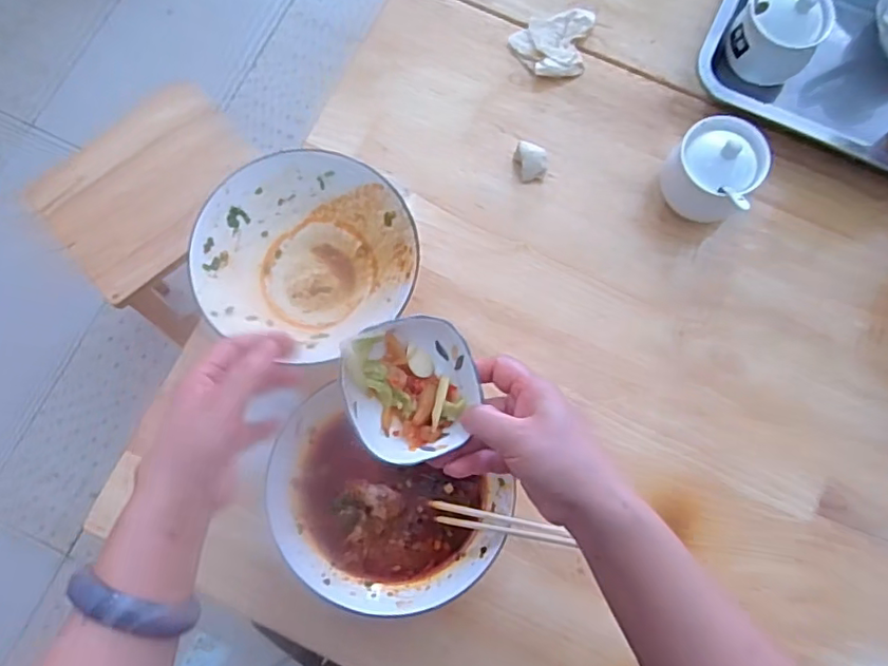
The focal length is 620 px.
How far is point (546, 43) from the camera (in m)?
0.672
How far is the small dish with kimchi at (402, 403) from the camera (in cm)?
40.8
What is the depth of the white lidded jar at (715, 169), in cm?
60.7
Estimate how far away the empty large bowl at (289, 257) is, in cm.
59.4
